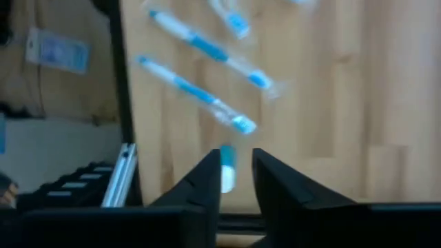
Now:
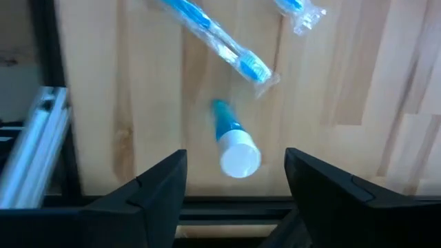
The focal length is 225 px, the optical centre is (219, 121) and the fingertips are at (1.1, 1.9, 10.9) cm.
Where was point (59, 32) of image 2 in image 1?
[131, 112]
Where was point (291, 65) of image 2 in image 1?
[269, 120]
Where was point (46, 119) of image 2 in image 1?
[125, 162]
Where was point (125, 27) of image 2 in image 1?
[166, 107]
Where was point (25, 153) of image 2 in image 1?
[114, 183]
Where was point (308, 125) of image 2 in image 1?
[288, 159]
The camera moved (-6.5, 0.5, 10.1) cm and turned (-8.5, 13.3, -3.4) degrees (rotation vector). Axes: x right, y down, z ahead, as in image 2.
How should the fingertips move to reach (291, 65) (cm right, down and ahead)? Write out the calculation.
In image 1: (269, 120)
Lens distortion: small
Corrected for the turn = (269, 120) rotated by (8.5, -13.3, 3.4) degrees = (217, 88)
Disparity in x = 217 − 291 = -74 px
Pixels from centre = 217 − 219 = -2 px
Depth = (focal length × move right − pixels from centre × move ahead) / disparity = (225 × (-6.5) − (-2) × 10.1) / (-74) = (-1462.5 − (-20.2)) / (-74) = -1442.3 / (-74) = 19.5 cm
Right of the camera = (x − centre x) × depth / focal length = (291 − 219) × 19.5 / 225 = 6.2 cm
Down from the camera = (y − centre y) × depth / focal length = (65 − 121) × 19.5 / 225 = -4.9 cm
Offset = (right, down, depth) − fingertips = (6.2, -4.9, 19.5) − (1.1, 1.9, 10.9) = (5.1, -6.8, 8.6) cm
Between the fingers? no
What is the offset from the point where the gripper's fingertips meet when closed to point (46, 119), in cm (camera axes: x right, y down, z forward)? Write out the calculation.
In image 1: (125, 162)
Lens distortion: small
Corrected for the turn = (125, 162) rotated by (8.5, -13.3, 3.4) degrees = (56, 123)
Disparity in x = 56 − 46 = 10 px
Pixels from centre = 56 − 219 = -163 px
Depth = (focal length × move right − pixels from centre × move ahead) / disparity = (225 × (-6.5) − (-163) × 10.1) / 10 = (-1462.5 − (-1646.3)) / 10 = 183.8 / 10 = 18.4 cm
Right of the camera ≈ -14.3 cm
Down from the camera ≈ -0.2 cm
Offset = (right, down, depth) − fingertips = (-14.3, -0.2, 18.4) − (1.1, 1.9, 10.9) = (-15.4, -2.1, 7.5) cm
Between the fingers? no
